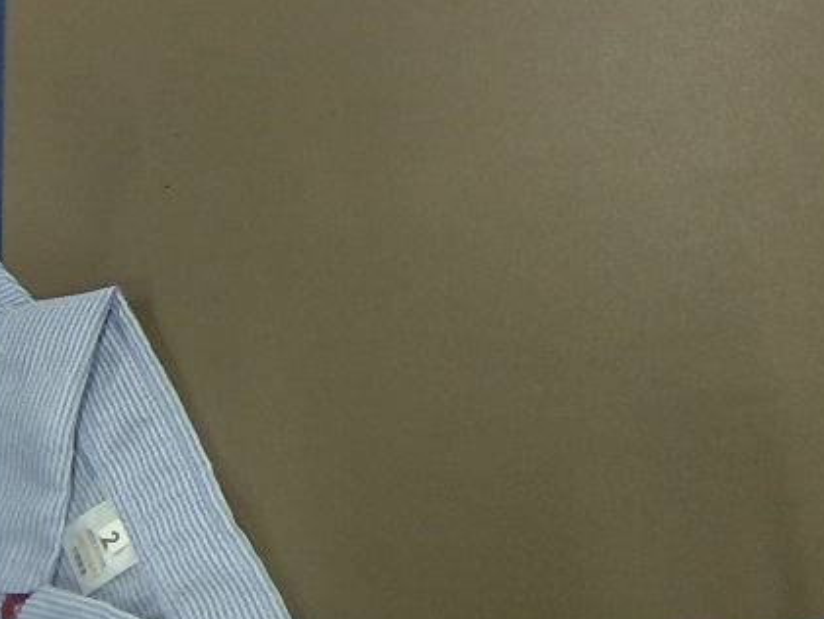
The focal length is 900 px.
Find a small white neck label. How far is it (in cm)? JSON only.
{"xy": [96, 545], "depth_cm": 31.7}
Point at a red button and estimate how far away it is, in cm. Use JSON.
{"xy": [6, 612], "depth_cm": 31.5}
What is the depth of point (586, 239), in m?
0.317
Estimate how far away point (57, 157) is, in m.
0.359
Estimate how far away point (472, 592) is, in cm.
29.5
